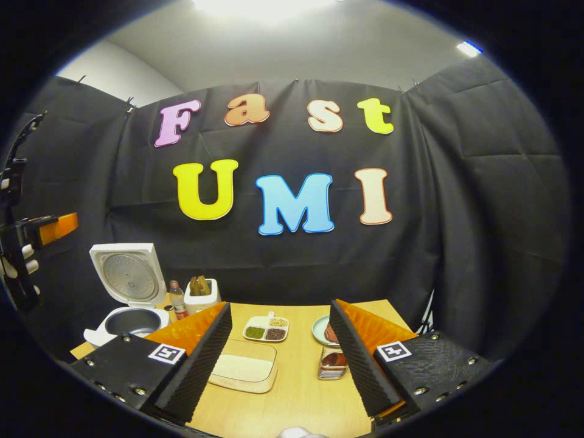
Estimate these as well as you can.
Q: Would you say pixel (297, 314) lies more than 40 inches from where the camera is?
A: No
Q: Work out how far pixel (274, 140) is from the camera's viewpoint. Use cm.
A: 84.7 centimeters
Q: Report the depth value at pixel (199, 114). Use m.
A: 0.808 meters
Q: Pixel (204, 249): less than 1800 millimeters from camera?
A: Yes
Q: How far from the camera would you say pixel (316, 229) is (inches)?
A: 34.3 inches
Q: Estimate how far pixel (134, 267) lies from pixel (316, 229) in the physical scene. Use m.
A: 0.734 meters
